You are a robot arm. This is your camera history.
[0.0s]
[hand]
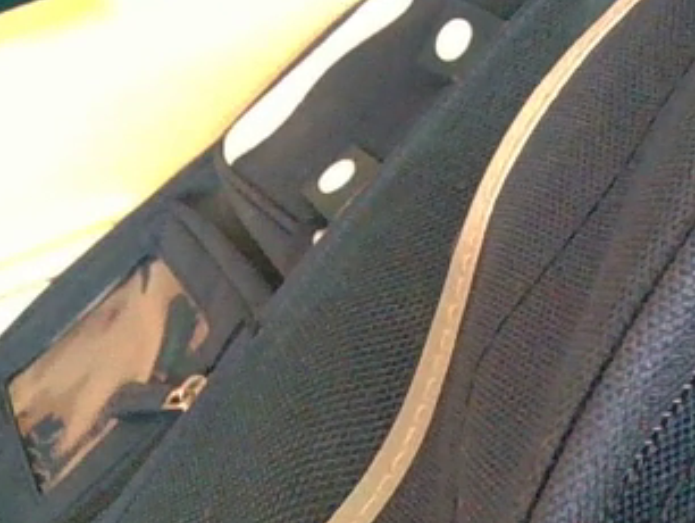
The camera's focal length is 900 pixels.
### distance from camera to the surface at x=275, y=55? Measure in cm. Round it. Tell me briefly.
44 cm from the camera.

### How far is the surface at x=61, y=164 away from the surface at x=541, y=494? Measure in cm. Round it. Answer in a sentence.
That's roughly 41 cm.

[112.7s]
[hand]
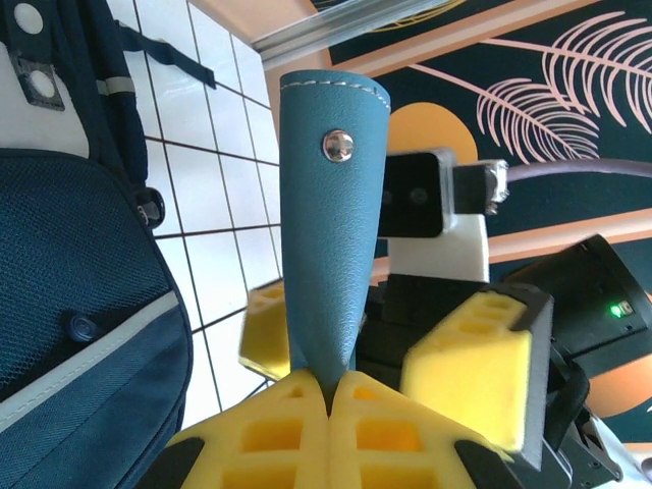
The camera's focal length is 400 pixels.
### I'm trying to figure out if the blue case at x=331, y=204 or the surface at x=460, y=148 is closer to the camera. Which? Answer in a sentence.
The blue case at x=331, y=204 is closer.

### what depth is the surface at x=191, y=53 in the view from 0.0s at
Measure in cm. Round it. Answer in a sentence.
The camera is 43 cm from the surface at x=191, y=53 in the view from 0.0s.

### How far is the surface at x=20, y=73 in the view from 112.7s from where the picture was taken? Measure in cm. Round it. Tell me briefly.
About 20 cm.

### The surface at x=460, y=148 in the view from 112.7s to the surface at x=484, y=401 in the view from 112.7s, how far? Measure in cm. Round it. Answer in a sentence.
The distance is about 62 cm.

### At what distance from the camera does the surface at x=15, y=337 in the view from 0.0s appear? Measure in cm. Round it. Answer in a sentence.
That's 37 cm.

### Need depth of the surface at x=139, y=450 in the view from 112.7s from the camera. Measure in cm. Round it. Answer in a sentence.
The camera is 19 cm from the surface at x=139, y=450 in the view from 112.7s.

